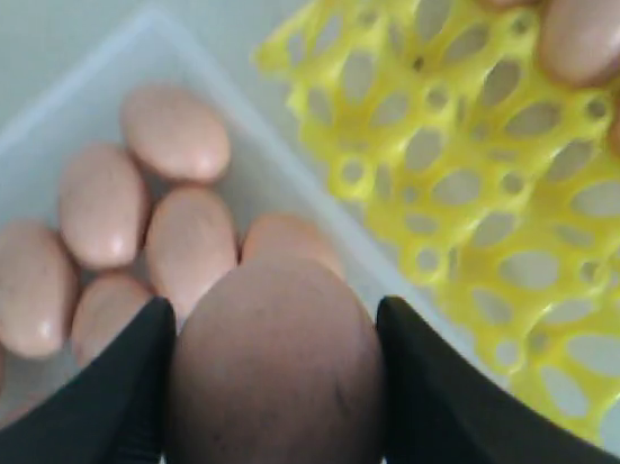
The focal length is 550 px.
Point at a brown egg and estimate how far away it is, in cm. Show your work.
Location: (28, 275)
Opposite edges: (29, 220), (29, 357)
Apparent size = 357 - 220 = 137 px
Physical size: about 5.9 cm
Depth = focal length * physical size / apparent size = 550 * 5.9 / 137 = 23.7 cm
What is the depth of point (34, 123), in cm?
29.1
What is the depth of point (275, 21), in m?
0.296
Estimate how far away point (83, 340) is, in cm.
23.5
